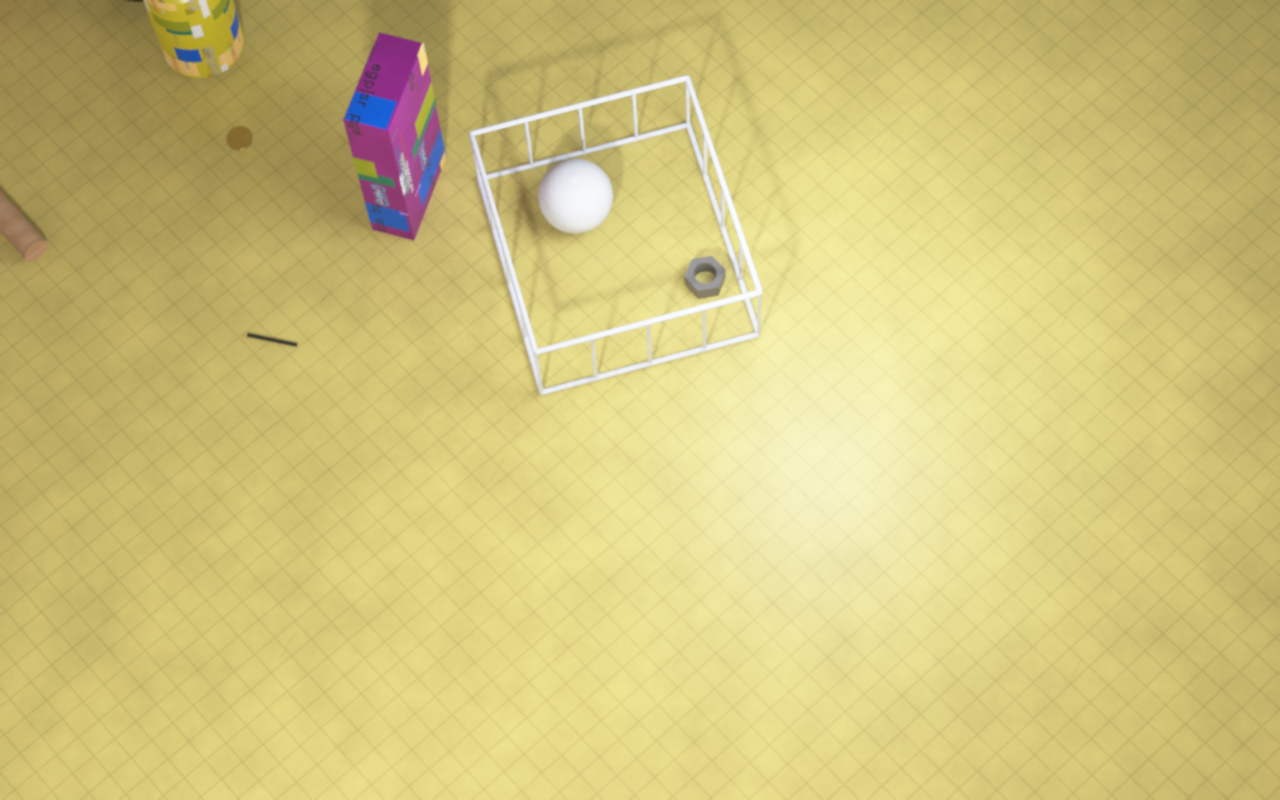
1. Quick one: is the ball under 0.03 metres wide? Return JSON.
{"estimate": false}
